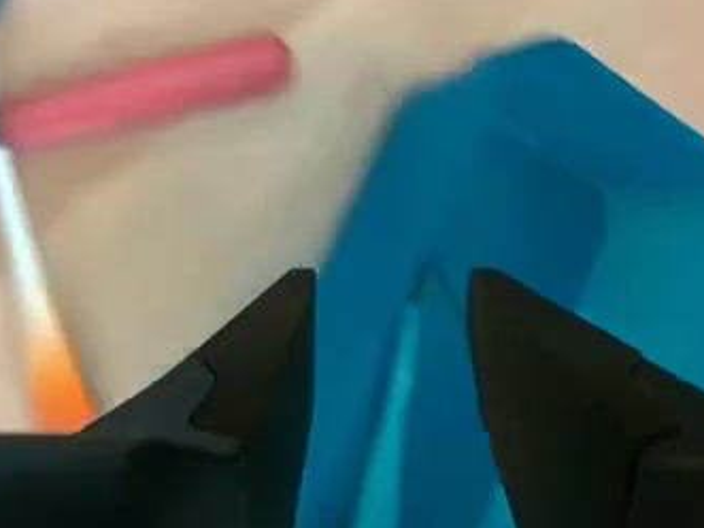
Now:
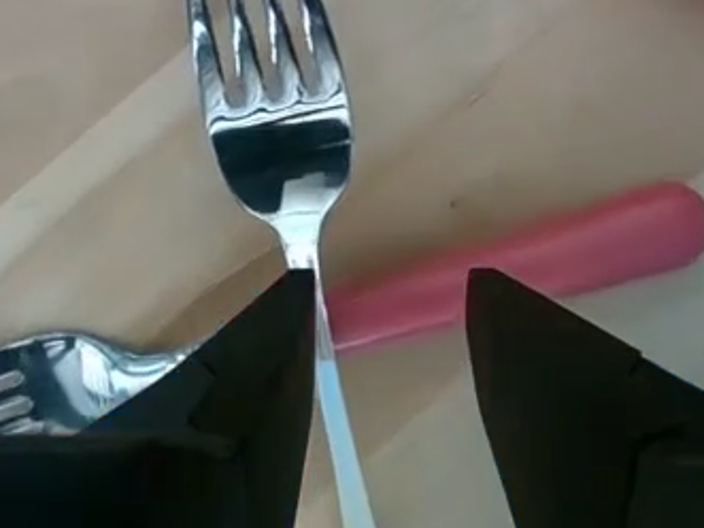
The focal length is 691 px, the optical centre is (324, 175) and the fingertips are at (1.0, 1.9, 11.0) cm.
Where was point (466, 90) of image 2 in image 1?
out of view
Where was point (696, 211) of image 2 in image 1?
[285, 55]
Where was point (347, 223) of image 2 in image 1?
[18, 50]
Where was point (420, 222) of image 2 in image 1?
[76, 51]
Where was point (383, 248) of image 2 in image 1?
[49, 69]
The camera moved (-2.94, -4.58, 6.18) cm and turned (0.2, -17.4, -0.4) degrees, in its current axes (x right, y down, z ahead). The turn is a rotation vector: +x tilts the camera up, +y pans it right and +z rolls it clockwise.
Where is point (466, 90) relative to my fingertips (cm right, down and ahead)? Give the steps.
Same point in image 1: out of view, so can't triangulate
Depth by eye ≈ 15.0 cm
Right of the camera = (x − centre x) × depth / focal length = (466 − 324) × 15.0 / 691 = 3.1 cm
Down from the camera = (y − centre y) × depth / focal length = (90 − 175) × 15.0 / 691 = -1.8 cm
From the fingertips = (right, down, depth) − fingertips = (3.1, -1.8, 15.0) − (1.0, 1.9, 11.0) = (2.1, -3.7, 4.0) cm
Between the fingers? no
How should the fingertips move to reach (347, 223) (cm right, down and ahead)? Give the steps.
Same point in image 1: (18, 50)
Lens distortion: small
Without the rotation = (18, 50) rotated by (-0.2, 17.4, 0.4) degrees = (246, 61)
Shift in y = 61 − 223 = -162 px
Pixels from centre = 61 − 175 = -114 px
Depth = (focal length × move down − pixels from centre × move ahead) / shift = (691 × (-4.58) − (-114) × 6.18) / (-162) = (-3164.78 − (-704.52)) / (-162) = -2460.26 / (-162) = 15.2 cm
Right of the camera = (x − centre x) × depth / focal length = (347 − 324) × 15.2 / 691 = 0.5 cm
Down from the camera = (y − centre y) × depth / focal length = (223 − 175) × 15.2 / 691 = 1.1 cm
From the fingertips = (right, down, depth) − fingertips = (0.5, 1.1, 15.2) − (1.0, 1.9, 11.0) = (-0.5, -0.8, 4.2) cm
Between the fingers? no
